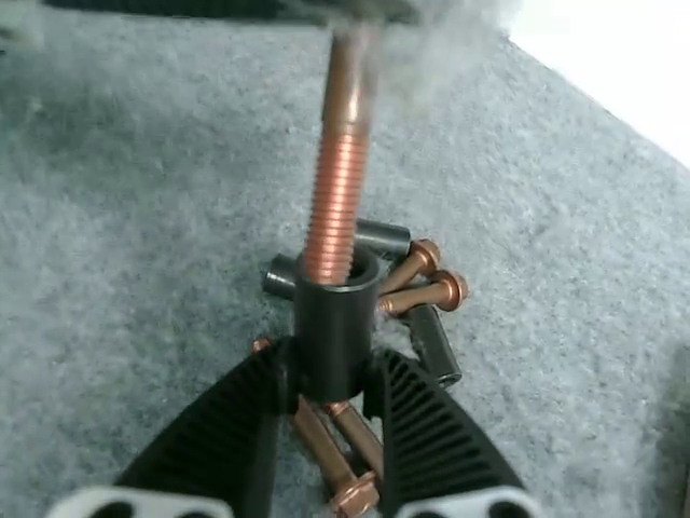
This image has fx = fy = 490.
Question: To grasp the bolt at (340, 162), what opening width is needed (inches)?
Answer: approximately 0.4 in

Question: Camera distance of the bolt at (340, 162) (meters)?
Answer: approximately 0.103 m

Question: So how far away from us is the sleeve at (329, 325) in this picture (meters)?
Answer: approximately 0.109 m

